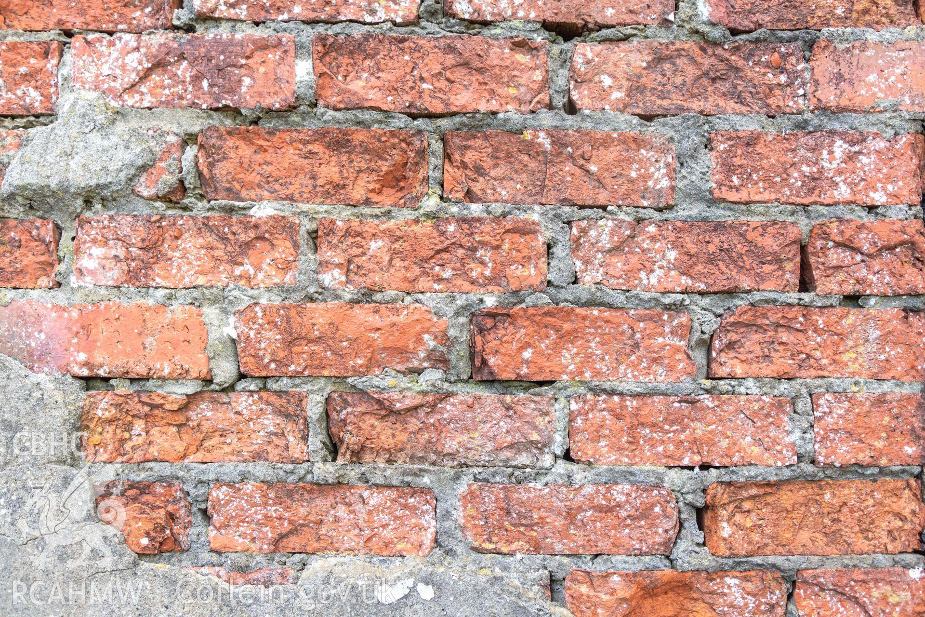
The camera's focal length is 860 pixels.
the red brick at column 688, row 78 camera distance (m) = 0.829
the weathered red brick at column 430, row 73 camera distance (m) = 0.817
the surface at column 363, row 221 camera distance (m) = 0.819
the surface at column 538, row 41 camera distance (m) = 0.823
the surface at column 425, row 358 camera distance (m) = 0.818
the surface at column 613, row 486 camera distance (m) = 0.817
